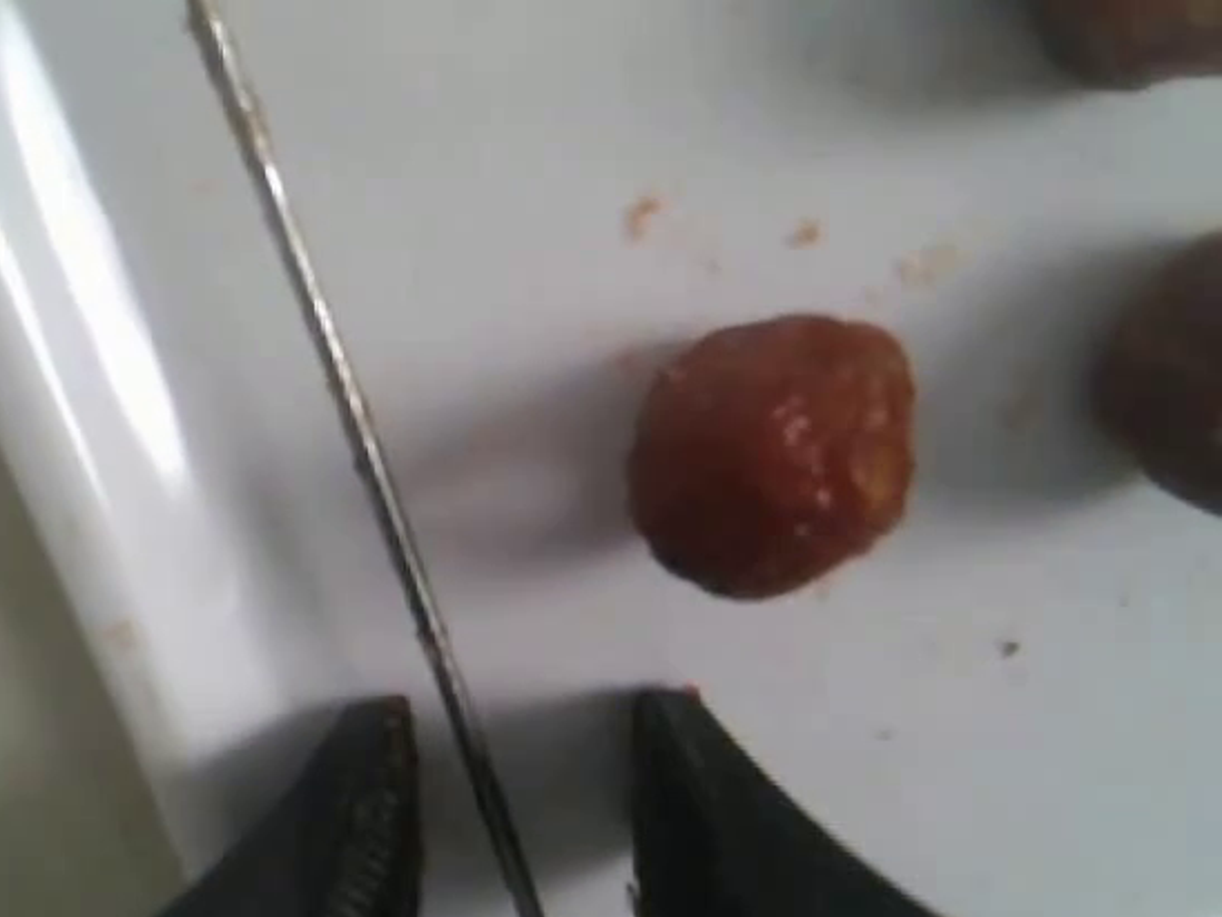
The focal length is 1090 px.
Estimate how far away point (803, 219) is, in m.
0.105
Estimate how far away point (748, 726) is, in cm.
12.1
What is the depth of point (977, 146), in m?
0.104
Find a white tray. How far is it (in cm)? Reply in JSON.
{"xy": [471, 150], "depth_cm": 10.2}
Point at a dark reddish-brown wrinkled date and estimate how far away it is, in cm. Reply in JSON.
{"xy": [772, 451], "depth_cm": 8.8}
